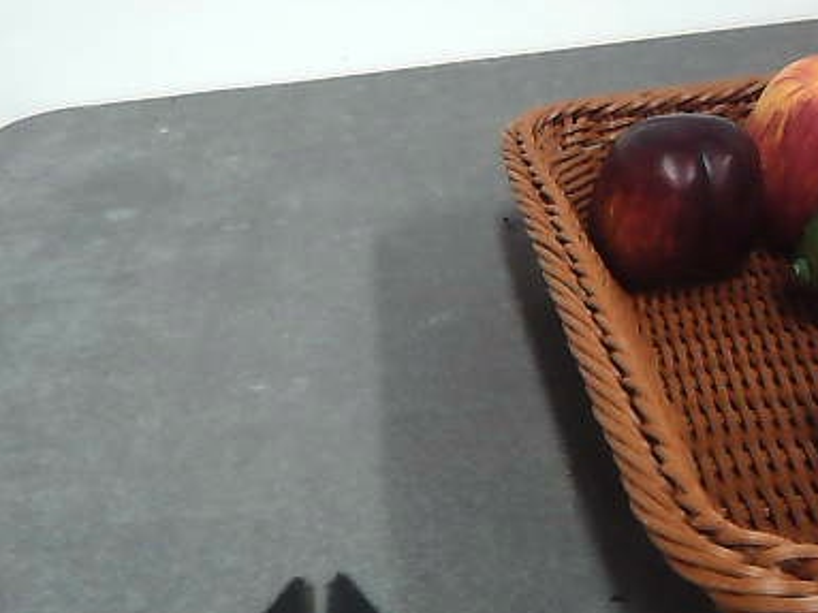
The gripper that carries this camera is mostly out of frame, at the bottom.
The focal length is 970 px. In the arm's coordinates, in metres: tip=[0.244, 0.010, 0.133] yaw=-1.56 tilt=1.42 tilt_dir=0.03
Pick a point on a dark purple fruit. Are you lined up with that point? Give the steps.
Dark purple fruit: pixel (678, 197)
Spot straight below the gripper: below the picture
Offset right in the picture ≈ 0.120 m
Offset up in the picture ≈ 0.240 m
Picture right, in the arm's axes = (cos(yaw), sin(yaw)) = (cos(-1.56), sin(-1.56)) = (0.011, -1.000)
Picture up, in the arm's axes = (-sin(yaw), cos(yaw)) = (1.000, 0.011)
Move = offset right × picture right + offset up × picture up = 0.120 × (0.011, -1.000) + 0.240 × (1.000, 0.011) = (0.241, -0.117) m
Target = tip + move = (0.244, 0.010) + (0.241, -0.117) = (0.485, -0.107) m
Length of the move = √(0.241² + (-0.117)²) = 0.268 m
Lined up (within 0.02 m)? 0.268 ≥ 0.02, so no
